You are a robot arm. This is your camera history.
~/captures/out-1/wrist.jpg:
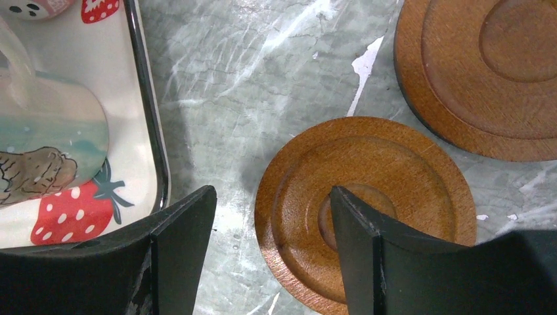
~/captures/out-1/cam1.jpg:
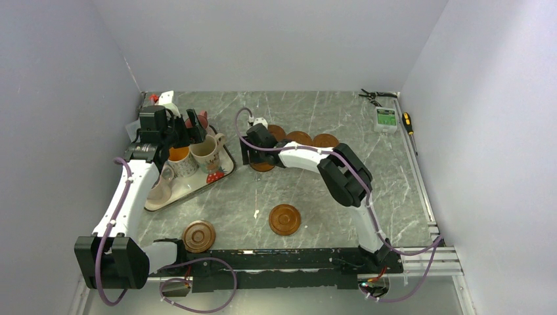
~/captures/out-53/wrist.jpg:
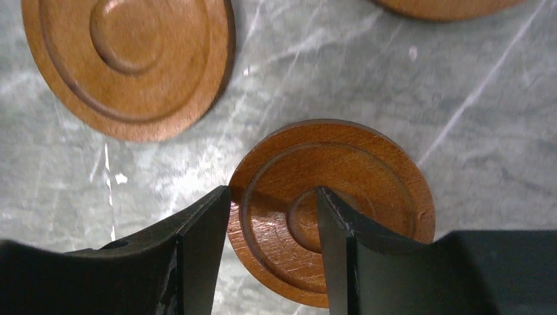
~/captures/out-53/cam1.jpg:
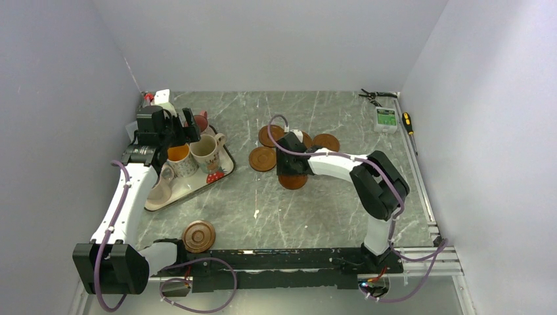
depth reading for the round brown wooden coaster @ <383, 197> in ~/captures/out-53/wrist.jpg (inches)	5.6
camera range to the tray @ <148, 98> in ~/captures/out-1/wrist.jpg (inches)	6.3
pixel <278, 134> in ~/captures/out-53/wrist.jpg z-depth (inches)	5.5
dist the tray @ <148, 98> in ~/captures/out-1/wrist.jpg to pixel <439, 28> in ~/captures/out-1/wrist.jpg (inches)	6.0
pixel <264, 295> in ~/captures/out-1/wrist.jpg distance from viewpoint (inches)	6.9
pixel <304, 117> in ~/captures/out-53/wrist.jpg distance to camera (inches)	5.7
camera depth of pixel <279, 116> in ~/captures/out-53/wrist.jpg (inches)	5.8
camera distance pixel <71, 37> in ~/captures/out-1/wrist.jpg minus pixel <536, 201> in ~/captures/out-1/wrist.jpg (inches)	2.0
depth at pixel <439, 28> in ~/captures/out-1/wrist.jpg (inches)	5.0
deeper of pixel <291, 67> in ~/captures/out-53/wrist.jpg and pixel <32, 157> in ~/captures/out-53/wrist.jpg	pixel <32, 157> in ~/captures/out-53/wrist.jpg
